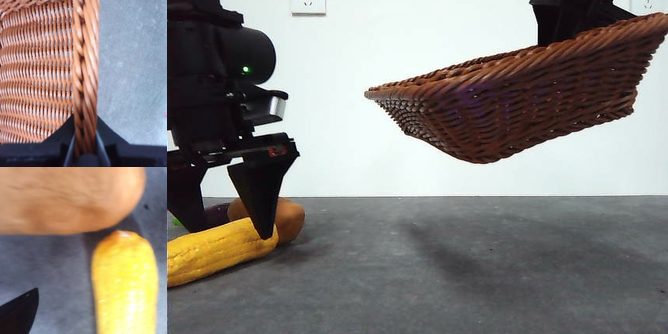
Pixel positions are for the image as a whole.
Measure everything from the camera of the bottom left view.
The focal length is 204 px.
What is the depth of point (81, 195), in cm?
9.5
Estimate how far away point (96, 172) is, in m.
0.095
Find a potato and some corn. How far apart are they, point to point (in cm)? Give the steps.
Potato: pixel (51, 186), depth ~ 9.2 cm
Corn: pixel (125, 297), depth ~ 12.1 cm
Gap across the image ~ 6.6 cm
Depth gap = 12.1 - 9.2 = 2.9 cm
Straight-line distance = sqrt(gap across the image**2 + depth gap**2) = sqrt(6.6**2 + 2.9**2) = 7.2 cm
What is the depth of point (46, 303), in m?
0.159
